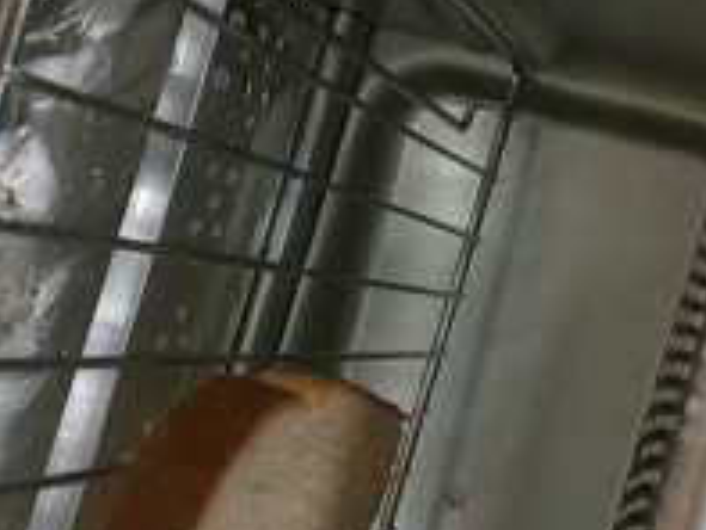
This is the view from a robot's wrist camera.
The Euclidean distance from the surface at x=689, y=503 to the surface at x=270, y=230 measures 18 centimeters.
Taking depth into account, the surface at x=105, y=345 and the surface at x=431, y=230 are 14 centimeters apart.
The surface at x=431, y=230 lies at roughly 36 centimeters from the camera.
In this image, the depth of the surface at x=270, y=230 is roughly 34 centimeters.
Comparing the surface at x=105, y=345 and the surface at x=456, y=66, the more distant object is the surface at x=456, y=66.
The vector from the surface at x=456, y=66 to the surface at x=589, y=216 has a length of 6 centimeters.
